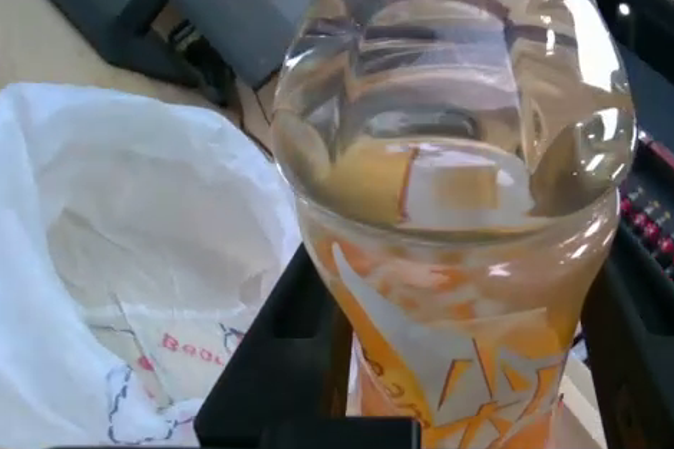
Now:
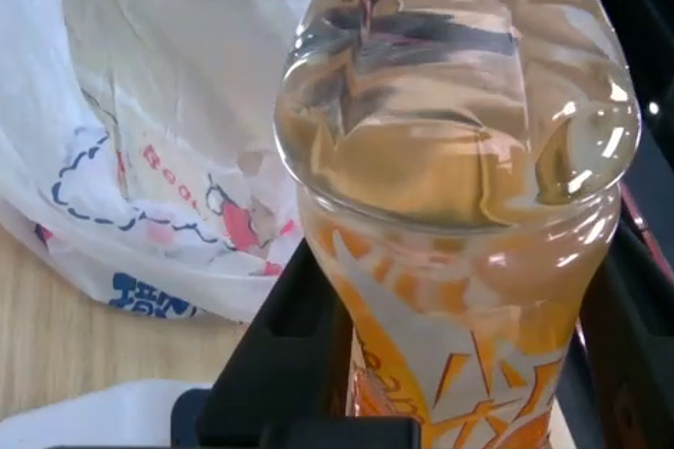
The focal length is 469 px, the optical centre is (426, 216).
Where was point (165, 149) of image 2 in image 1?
[178, 328]
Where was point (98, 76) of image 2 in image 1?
[106, 306]
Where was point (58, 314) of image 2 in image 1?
out of view
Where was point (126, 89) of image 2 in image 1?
[131, 301]
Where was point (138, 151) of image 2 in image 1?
[157, 345]
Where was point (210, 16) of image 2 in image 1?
[169, 199]
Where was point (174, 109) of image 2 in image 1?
[173, 288]
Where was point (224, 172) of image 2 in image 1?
[232, 314]
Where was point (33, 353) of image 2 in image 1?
out of view
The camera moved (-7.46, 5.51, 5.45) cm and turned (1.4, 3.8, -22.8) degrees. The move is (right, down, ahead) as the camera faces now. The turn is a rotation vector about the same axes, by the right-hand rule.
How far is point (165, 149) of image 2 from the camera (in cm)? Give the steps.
Match in image 1: (178, 328)
Lens distortion: small
Corrected for the turn = (178, 328) rotated by (-1.4, -3.8, 22.8) degrees = (109, 229)
Disparity in y = 229 - 149 = 80 px
Pixels from centre = 229 - 216 = 13 px
Depth = (focal length * move down - pixels from centre * move ahead) / disparity = (469 * 5.51 - 13 * 5.45) / 80 = (2584.19 - 70.85) / 80 = 2513.34 / 80 = 31.4 cm
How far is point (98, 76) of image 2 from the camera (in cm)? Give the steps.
Match in image 1: (106, 306)
Lens distortion: small
Corrected for the turn = (106, 306) rotated by (-1.4, -3.8, 22.8) degrees = (45, 178)
Disparity in y = 178 - 76 = 102 px
Pixels from centre = 178 - 216 = -38 px
Depth = (focal length * move down - pixels from centre * move ahead) / disparity = (469 * 5.51 - (-38) * 5.45) / 102 = (2584.19 - (-207.1)) / 102 = 2791.29 / 102 = 27.4 cm
